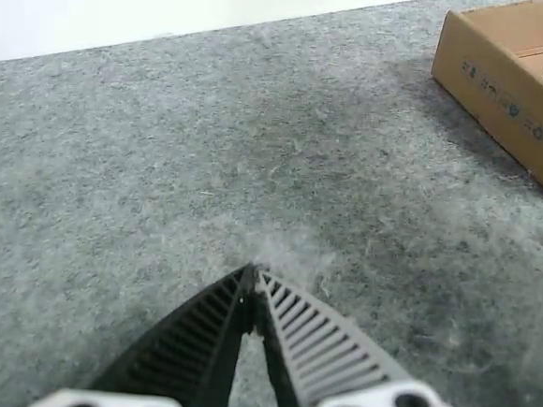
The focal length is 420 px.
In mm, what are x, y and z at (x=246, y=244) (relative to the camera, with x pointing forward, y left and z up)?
(222, 13, -22)

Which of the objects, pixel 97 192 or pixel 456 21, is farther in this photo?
pixel 456 21

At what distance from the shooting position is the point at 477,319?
18.7 centimetres

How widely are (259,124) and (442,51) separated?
14.2cm

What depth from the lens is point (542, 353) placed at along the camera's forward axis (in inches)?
6.92

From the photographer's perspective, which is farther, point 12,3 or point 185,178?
point 12,3

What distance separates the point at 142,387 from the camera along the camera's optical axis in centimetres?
8.2

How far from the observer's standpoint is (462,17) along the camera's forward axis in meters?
0.28

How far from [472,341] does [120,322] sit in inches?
6.17

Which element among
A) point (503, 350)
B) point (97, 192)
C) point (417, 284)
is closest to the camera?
point (503, 350)

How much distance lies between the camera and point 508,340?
180mm

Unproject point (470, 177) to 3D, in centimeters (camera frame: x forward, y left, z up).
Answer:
(24.9, -11.8, 1.5)

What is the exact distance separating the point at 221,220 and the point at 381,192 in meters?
0.09

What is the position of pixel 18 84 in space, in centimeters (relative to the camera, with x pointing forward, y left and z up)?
(34.3, 20.2, 9.5)

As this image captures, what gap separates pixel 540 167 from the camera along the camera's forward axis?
24.1 centimetres

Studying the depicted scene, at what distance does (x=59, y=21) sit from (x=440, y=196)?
33.7 cm

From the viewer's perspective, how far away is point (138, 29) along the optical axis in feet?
1.25

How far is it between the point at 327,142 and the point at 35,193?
0.18 m

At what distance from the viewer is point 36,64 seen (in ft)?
1.19

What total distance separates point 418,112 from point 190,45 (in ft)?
0.67

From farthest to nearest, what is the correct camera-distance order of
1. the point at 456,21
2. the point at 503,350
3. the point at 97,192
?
the point at 456,21 → the point at 97,192 → the point at 503,350

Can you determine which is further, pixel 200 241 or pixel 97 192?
pixel 97 192

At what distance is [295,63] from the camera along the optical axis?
0.35 m
